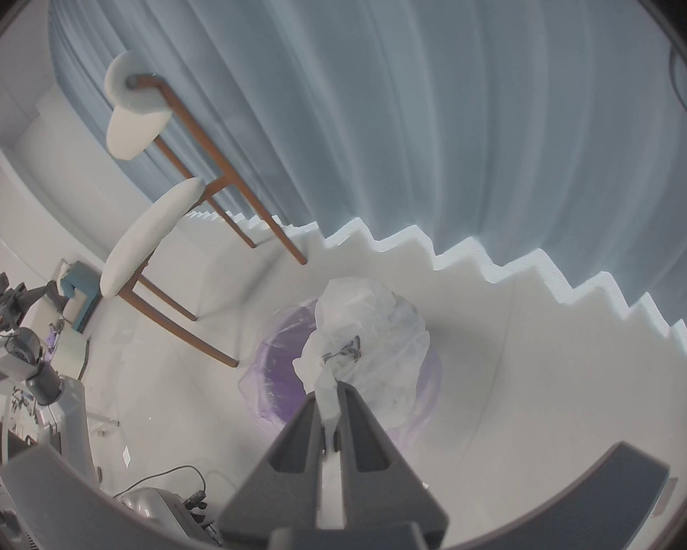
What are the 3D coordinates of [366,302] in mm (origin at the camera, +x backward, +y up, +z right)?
(-117, -16, 13)

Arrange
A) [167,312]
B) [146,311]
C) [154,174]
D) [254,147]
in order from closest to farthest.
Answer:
1. [146,311]
2. [254,147]
3. [167,312]
4. [154,174]

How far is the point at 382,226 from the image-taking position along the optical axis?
61.7 centimetres

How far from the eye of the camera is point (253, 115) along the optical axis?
487mm

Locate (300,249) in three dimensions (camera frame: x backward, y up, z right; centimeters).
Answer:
(-80.0, 9.8, -16.7)

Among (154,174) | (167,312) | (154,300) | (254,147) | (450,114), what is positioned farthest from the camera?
(154,174)

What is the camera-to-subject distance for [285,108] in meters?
0.436

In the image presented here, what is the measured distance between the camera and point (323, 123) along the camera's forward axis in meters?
0.494

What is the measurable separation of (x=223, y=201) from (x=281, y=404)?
3.806 feet

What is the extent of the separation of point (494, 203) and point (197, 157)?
3.666ft

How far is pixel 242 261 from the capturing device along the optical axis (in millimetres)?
894

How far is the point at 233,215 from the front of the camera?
1151 millimetres

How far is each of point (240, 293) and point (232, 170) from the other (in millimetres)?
481

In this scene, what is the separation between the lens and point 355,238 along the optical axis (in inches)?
29.04

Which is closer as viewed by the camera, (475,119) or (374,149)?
(475,119)

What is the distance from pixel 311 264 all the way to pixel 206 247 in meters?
0.838

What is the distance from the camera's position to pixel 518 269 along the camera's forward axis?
46.6 cm

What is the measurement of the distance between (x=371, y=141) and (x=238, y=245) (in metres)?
0.836

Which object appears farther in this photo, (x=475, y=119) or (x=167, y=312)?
(x=167, y=312)

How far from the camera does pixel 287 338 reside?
31.3cm

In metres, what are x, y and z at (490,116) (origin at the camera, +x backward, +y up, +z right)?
(-0.286, 0.297, 0.275)

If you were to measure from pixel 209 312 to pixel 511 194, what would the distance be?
1.036m

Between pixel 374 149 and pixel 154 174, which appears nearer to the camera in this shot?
pixel 374 149
